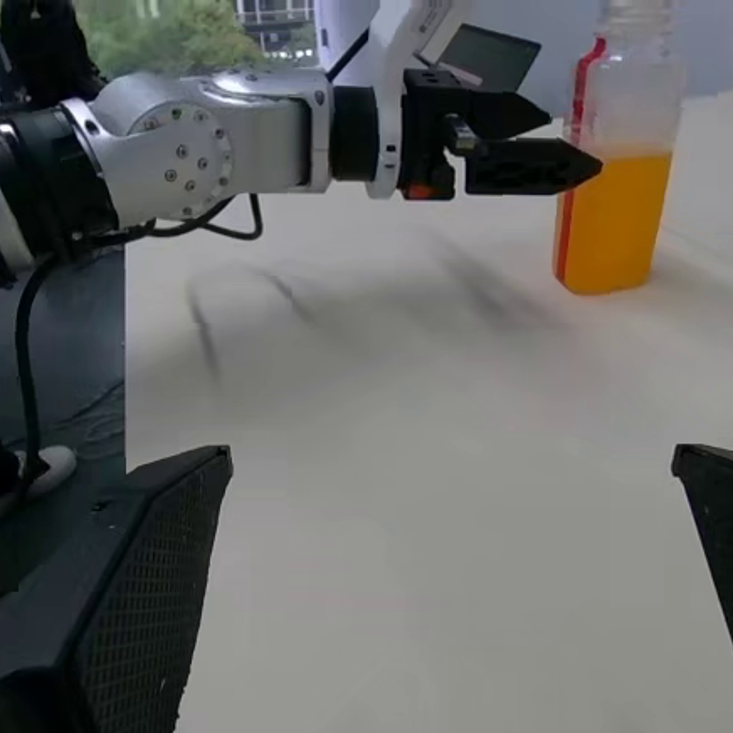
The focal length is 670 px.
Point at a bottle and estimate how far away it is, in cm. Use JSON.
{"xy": [627, 79], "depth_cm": 33.9}
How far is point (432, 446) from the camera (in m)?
0.32
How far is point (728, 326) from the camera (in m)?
0.39
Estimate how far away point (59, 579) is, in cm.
6.4
